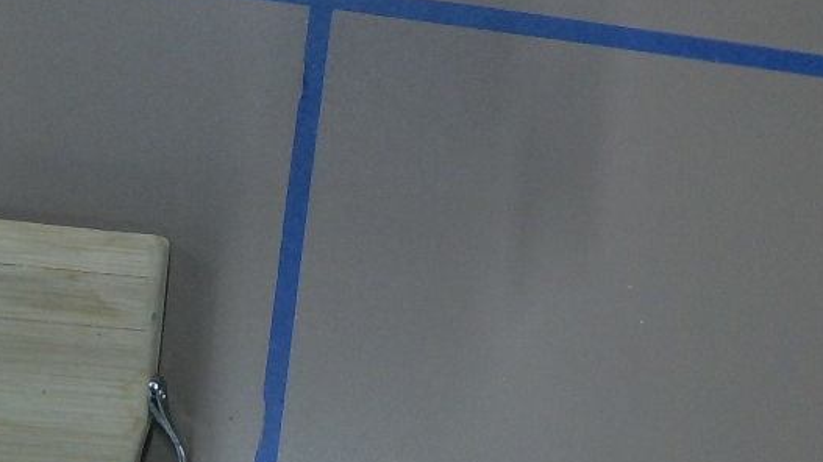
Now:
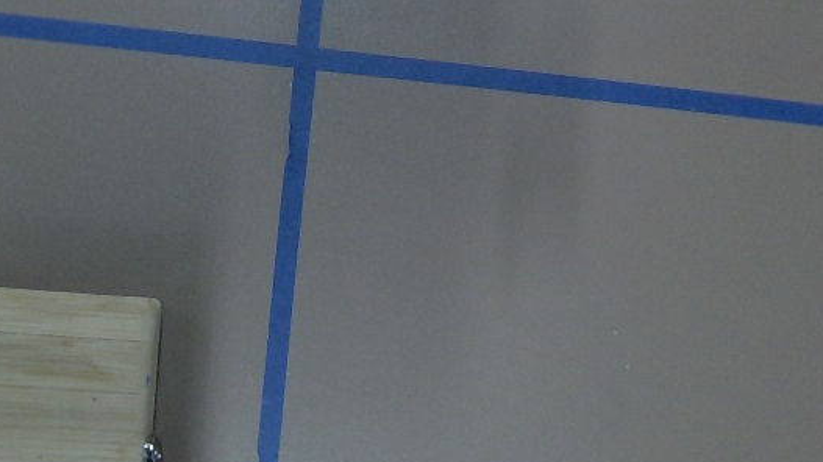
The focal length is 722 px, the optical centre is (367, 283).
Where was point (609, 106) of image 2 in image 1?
[632, 55]
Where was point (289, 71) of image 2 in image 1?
[305, 9]
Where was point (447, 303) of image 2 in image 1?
[460, 252]
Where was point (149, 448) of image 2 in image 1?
[153, 387]
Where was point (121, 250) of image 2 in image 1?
[129, 187]
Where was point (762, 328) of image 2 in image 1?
[781, 287]
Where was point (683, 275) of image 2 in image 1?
[702, 230]
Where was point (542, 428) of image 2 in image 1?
[553, 382]
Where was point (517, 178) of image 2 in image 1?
[535, 126]
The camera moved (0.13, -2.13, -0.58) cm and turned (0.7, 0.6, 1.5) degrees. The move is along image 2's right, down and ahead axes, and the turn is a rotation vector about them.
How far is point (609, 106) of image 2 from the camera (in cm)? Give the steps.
Same point in image 1: (632, 55)
Lens distortion: small
Corrected for the turn = (632, 55) rotated by (-0.7, -0.6, -1.5) degrees = (617, 59)
Disparity in y = 59 - 106 = -47 px
Pixels from centre = 59 - 283 = -224 px
Depth = (focal length · move down - pixels from centre · move ahead) / disparity = (722 · (-2.13) - (-224) · (-0.58)) / (-47) = (-1537.86 - 129.92) / (-47) = -1667.78 / (-47) = 35.5 cm
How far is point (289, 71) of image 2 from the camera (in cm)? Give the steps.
Same point in image 1: (305, 9)
Lens distortion: small
Corrected for the turn = (305, 9) rotated by (-0.7, -0.6, -1.5) degrees = (291, 21)
Disparity in y = 21 - 71 = -50 px
Pixels from centre = 21 - 283 = -262 px
Depth = (focal length · move down - pixels from centre · move ahead) / disparity = (722 · (-2.13) - (-262) · (-0.58)) / (-50) = (-1537.86 - 151.96) / (-50) = -1689.82 / (-50) = 33.8 cm
